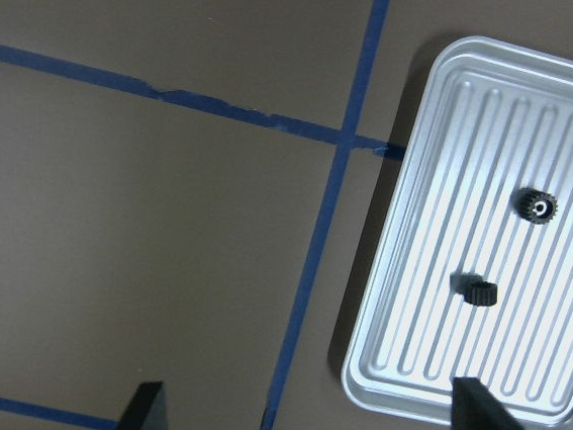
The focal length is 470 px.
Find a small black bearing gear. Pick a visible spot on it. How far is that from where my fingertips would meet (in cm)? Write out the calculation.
Where the fingertips would meet: at (305, 390), depth ≈ 16.0 cm
Small black bearing gear: at (537, 205), depth ≈ 31.8 cm
Forward = object depth - fingertip depth = 31.8 - 16.0 = 15.8 cm
Right of the fingertips ≈ 16.9 cm
Down from the fingertips ≈ -6.8 cm
Straight-line distance = √(forward² + right² + down²) = √(15.8² + 16.9² + (-6.8)²) = 24.1 cm
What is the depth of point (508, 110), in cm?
31.1
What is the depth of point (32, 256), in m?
0.321
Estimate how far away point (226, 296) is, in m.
0.331
